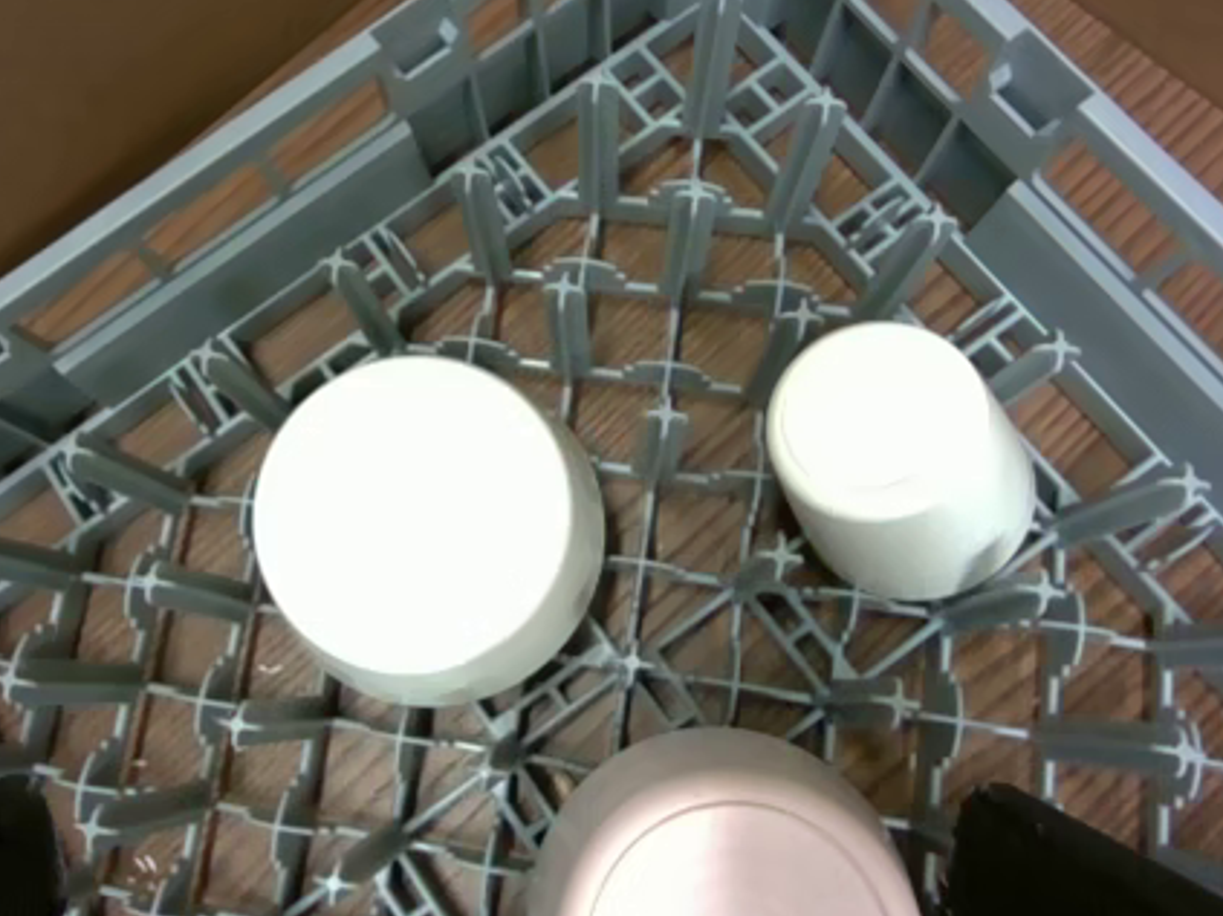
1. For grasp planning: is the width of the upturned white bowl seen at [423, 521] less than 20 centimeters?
Yes
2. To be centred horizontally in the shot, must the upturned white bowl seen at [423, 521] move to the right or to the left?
Right
